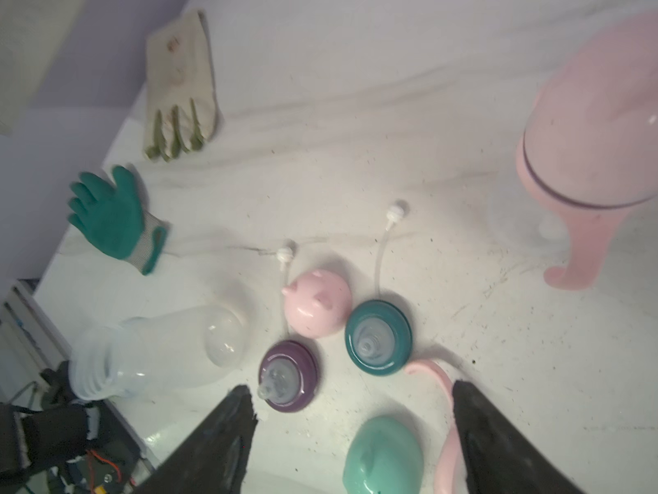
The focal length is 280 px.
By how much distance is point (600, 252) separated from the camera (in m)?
0.141

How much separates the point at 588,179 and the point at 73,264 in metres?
0.663

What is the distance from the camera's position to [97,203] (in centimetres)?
46.8

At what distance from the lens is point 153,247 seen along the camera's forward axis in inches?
16.44

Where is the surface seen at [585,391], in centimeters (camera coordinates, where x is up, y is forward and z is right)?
(-11.1, 21.3, 21.0)

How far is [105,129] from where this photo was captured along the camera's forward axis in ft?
1.730

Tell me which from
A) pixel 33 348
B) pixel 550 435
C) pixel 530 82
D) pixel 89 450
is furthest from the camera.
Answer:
pixel 33 348

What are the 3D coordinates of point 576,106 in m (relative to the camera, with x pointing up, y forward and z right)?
(0.054, 0.105, 0.102)

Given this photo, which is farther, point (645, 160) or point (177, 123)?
point (177, 123)

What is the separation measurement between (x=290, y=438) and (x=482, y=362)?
21.0 centimetres

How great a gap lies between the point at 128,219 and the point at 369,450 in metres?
0.443

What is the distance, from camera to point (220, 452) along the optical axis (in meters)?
0.079

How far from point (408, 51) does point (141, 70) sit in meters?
0.490

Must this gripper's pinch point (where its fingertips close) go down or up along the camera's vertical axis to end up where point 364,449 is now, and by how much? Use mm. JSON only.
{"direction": "down", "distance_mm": 110}

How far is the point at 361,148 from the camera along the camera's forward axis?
0.329 metres

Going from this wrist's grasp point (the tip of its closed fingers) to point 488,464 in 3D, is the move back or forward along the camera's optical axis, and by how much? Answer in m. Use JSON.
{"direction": "back", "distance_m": 0.023}

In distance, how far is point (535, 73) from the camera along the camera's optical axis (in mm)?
267

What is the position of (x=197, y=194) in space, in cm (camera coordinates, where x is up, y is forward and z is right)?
(7.2, 41.8, -18.9)

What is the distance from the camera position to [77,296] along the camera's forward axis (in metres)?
0.478

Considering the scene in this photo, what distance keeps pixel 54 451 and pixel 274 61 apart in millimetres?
539

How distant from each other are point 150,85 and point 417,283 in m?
0.540

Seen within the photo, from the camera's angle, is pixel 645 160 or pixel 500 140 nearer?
pixel 645 160

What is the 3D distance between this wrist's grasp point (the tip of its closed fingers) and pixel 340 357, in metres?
0.209

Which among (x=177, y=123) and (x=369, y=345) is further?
(x=177, y=123)

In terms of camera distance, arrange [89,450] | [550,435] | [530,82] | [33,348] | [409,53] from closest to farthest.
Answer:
[550,435] < [530,82] < [409,53] < [89,450] < [33,348]

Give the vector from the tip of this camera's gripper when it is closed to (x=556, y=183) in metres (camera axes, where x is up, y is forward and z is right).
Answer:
(0.078, 0.032, 0.105)

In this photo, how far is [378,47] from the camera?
1.128ft
